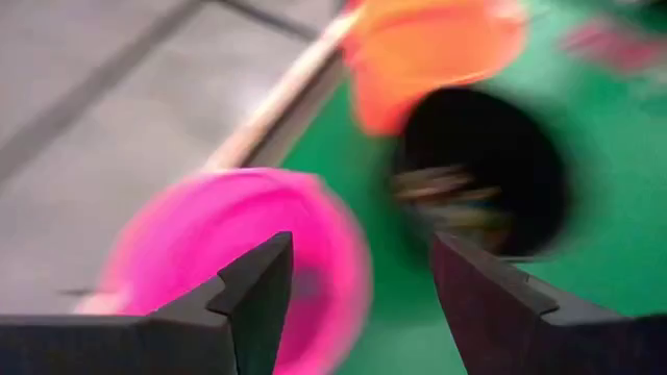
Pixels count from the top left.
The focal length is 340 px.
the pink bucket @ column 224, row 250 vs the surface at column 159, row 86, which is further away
The surface at column 159, row 86
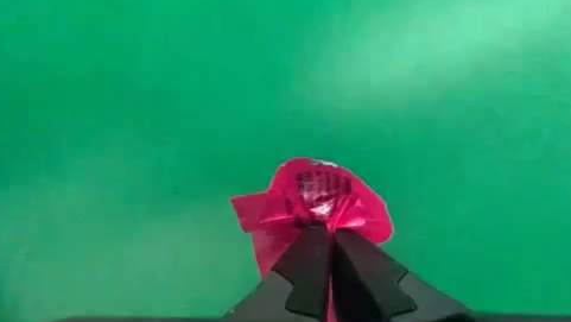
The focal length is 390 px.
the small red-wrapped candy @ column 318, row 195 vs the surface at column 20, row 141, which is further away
The surface at column 20, row 141
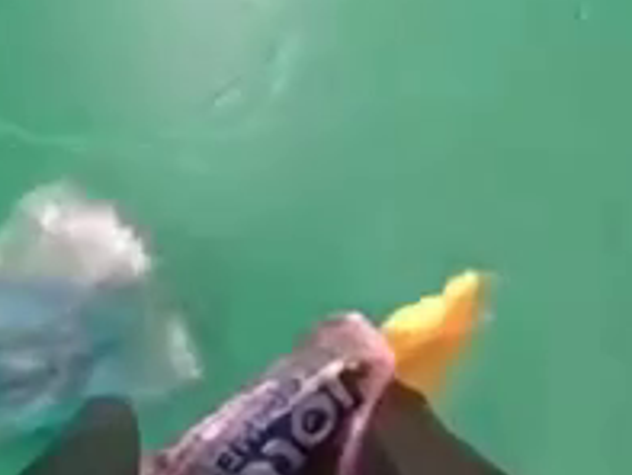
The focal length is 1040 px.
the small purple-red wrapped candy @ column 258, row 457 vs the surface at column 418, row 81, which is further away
The surface at column 418, row 81
